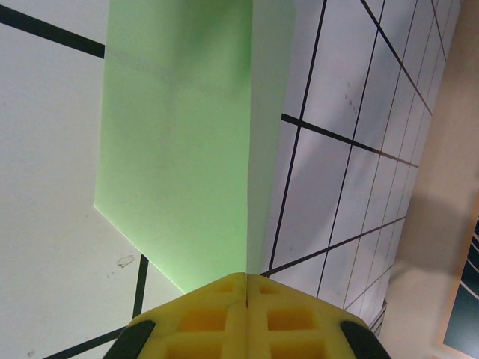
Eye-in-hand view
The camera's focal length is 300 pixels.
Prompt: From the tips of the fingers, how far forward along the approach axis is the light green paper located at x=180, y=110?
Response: Something like 1.7 inches.

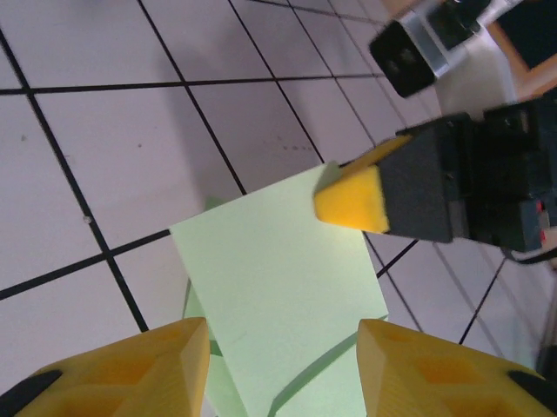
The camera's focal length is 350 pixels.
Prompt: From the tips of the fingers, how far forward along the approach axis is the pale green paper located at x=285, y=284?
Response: Something like 2.8 inches.

